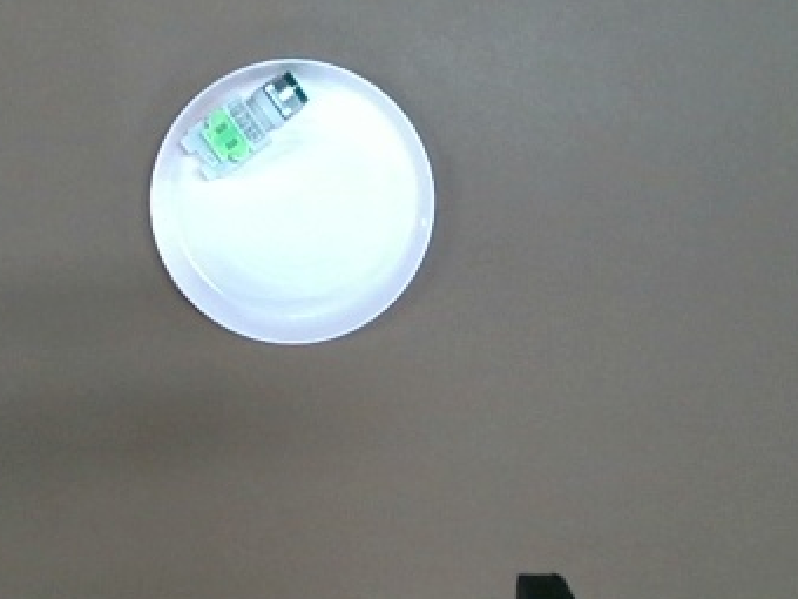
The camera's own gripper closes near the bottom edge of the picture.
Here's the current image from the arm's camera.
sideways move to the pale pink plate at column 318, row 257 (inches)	right: 0.8
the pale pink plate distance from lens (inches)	23.9
